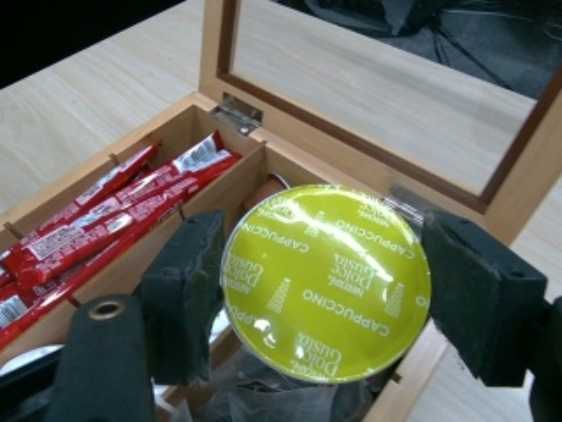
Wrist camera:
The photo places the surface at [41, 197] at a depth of 23cm.
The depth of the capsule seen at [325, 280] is 8cm.
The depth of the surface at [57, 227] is 22cm.
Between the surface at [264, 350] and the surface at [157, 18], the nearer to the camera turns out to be the surface at [264, 350].
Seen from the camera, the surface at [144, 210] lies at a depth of 22cm.
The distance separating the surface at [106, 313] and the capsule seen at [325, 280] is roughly 4cm.
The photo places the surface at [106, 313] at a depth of 7cm.
